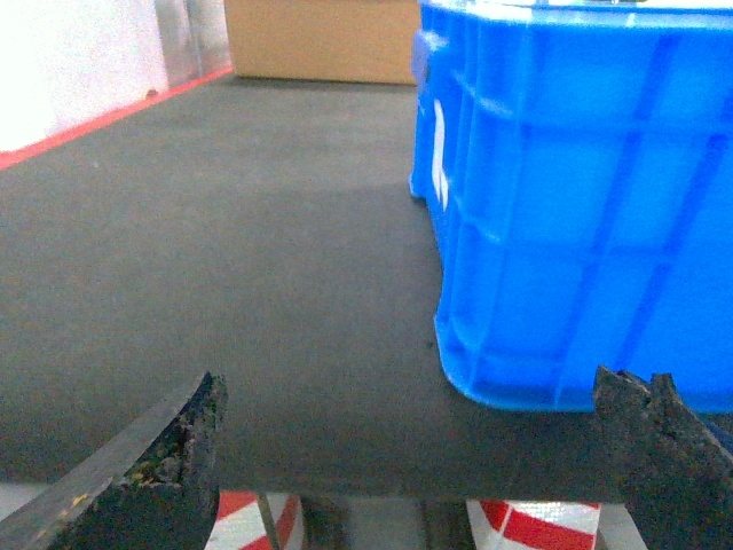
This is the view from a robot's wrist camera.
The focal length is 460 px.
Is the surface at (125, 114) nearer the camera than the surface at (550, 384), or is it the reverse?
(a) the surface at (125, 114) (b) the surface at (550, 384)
(b) the surface at (550, 384)
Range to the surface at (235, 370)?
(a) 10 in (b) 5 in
(a) 10 in
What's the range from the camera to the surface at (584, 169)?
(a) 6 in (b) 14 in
(a) 6 in
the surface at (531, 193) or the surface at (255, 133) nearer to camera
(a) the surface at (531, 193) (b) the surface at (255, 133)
(a) the surface at (531, 193)
